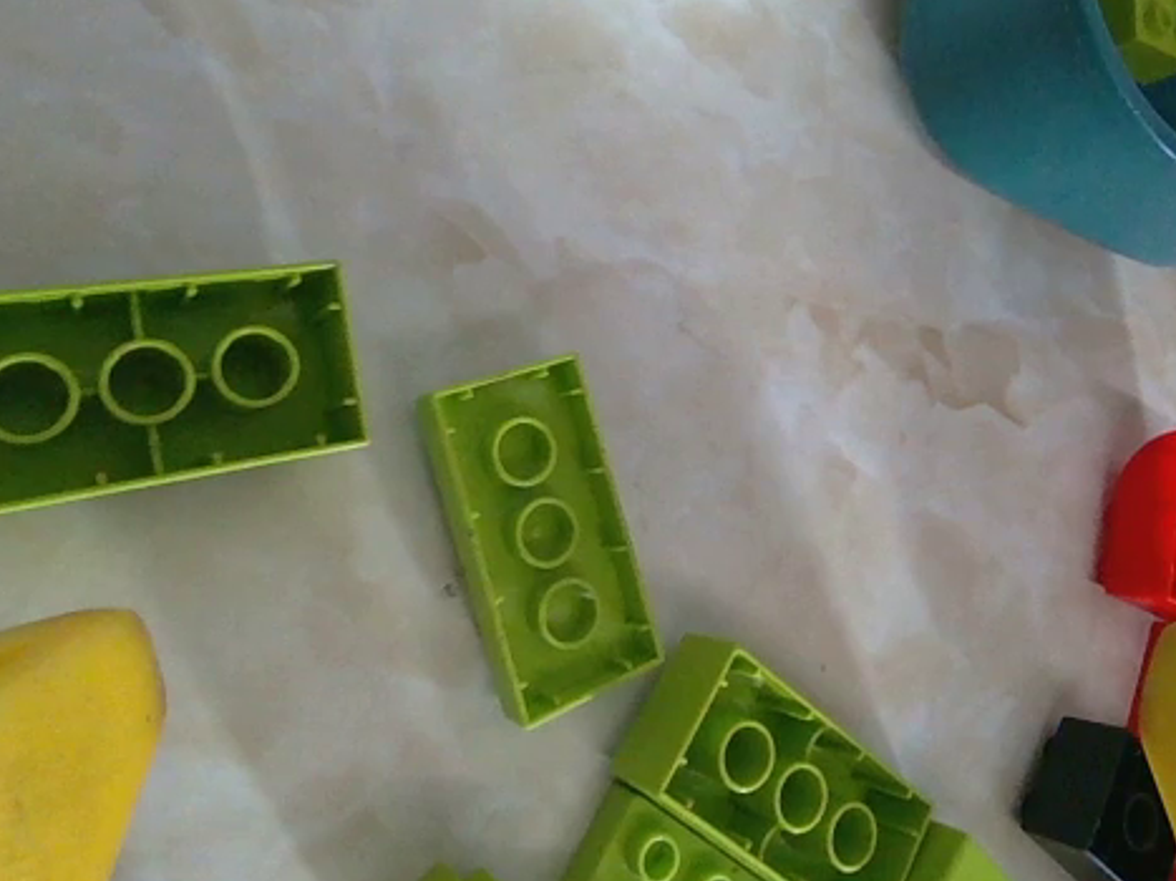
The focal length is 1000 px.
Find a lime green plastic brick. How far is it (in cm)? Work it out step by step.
Pixel: (36, 398)
Edge pixels: (109, 285), (138, 484)
Size in pixels = √((138 - 109)² + (484 - 285)²) = 201 px
Real size ≈ 3.1 cm
Depth = focal length · real size / size in pixels = 1000 · 3.1 / 201 = 15.4 cm
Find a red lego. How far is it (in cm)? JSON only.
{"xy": [1172, 524], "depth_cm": 26.8}
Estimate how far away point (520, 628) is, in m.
0.187
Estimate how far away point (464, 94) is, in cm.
20.8
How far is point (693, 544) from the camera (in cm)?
21.8
